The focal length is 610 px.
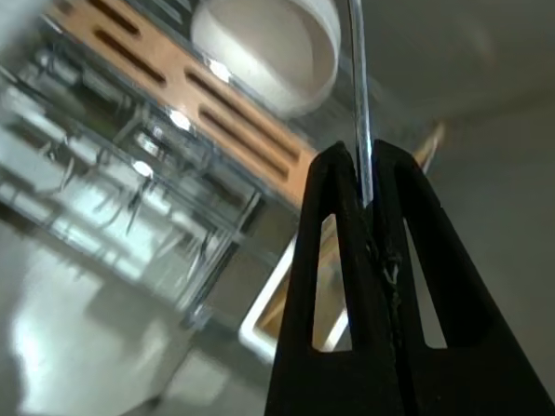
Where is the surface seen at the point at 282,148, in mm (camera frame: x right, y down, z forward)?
(4, -50, 500)

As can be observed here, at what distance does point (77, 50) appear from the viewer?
47.9 cm

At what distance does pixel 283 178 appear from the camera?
49.9 cm

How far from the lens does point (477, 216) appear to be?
20.66 inches

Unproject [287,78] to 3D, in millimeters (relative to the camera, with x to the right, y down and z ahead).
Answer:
(9, -113, 524)

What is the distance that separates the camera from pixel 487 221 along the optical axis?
0.507 meters

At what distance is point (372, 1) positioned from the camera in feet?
1.900

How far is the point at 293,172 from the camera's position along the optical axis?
494 mm

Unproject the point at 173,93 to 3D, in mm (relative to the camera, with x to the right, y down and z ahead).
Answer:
(-82, -91, 485)

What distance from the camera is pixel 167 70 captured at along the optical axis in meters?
0.486

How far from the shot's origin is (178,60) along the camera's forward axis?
490 mm

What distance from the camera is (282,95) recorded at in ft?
1.723
